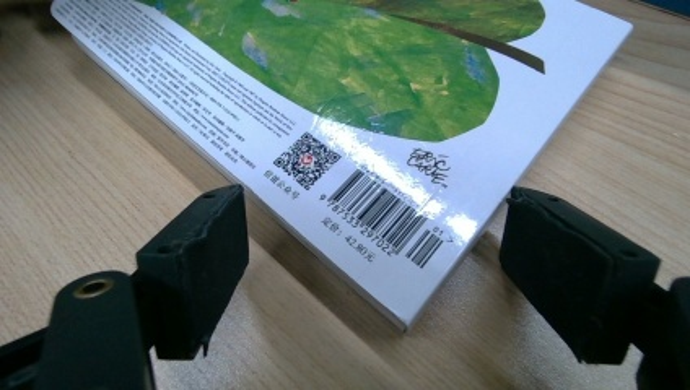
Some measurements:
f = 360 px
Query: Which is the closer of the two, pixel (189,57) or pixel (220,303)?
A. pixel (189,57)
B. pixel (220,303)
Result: B
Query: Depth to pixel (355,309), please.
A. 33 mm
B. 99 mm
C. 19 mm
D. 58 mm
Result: B
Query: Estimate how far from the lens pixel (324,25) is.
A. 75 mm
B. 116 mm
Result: B
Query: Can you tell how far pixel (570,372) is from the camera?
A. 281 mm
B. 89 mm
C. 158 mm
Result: B
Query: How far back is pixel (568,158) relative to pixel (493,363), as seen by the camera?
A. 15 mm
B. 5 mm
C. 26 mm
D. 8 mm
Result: C
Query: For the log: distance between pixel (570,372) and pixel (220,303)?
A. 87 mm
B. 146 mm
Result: A
